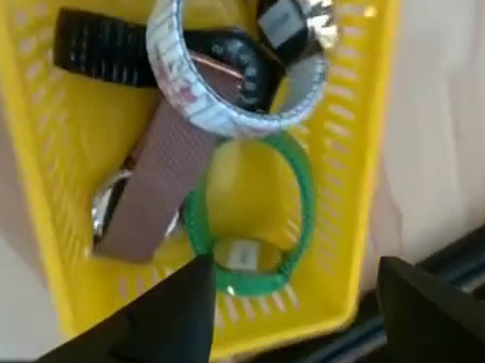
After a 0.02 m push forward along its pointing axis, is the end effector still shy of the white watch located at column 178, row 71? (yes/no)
Yes
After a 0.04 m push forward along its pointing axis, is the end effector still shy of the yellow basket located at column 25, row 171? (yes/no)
No
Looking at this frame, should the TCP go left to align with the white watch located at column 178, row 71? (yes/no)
Yes
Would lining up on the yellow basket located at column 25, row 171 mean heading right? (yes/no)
No
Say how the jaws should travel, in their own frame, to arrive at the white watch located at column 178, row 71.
0.033 m to the left; 0.045 m up; 0.036 m forward
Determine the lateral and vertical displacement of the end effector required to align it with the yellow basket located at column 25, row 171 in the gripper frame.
0.073 m to the left; 0.021 m up
